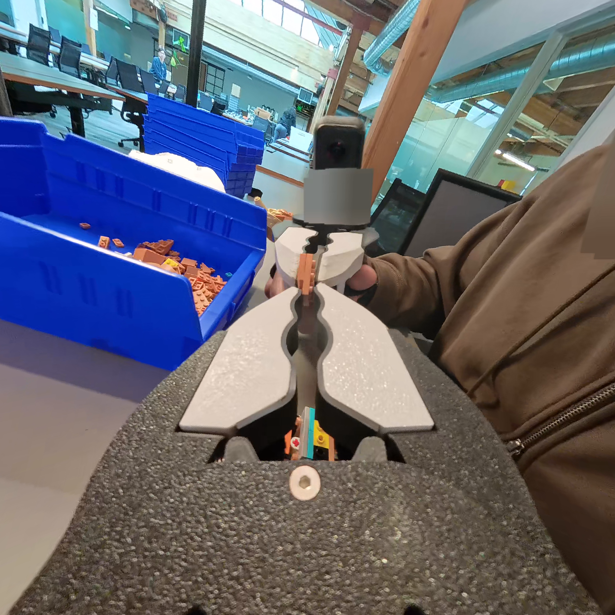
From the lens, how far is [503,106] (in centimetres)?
361.3

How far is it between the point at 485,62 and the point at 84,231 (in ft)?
14.727

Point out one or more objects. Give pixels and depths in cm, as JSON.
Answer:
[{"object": "small multicoloured brick build", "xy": [311, 436], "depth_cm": 16.0}, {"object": "brown zip-up jacket", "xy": [499, 332], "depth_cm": 26.8}, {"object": "grey desk", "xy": [50, 432], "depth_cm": 15.5}]

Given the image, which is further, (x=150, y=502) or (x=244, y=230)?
(x=244, y=230)

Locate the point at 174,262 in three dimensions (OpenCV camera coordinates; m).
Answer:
(-0.164, -0.056, 0.319)

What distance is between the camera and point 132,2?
476.7 cm

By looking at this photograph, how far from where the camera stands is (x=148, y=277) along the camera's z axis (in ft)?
0.509

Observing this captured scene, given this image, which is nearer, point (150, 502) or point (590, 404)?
point (150, 502)

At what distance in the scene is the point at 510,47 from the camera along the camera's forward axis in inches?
101.35

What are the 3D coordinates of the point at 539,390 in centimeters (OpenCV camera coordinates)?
(19.9, 7.2, 22.1)

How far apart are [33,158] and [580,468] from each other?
0.603 m

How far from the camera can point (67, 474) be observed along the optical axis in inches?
5.63

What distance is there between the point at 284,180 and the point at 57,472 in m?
1.751

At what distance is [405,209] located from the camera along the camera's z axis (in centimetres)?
156.9

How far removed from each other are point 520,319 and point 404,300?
13.8cm

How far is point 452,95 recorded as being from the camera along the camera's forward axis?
4.356 meters

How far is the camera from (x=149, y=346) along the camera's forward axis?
197 mm

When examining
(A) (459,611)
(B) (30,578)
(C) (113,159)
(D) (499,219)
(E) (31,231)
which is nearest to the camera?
(A) (459,611)
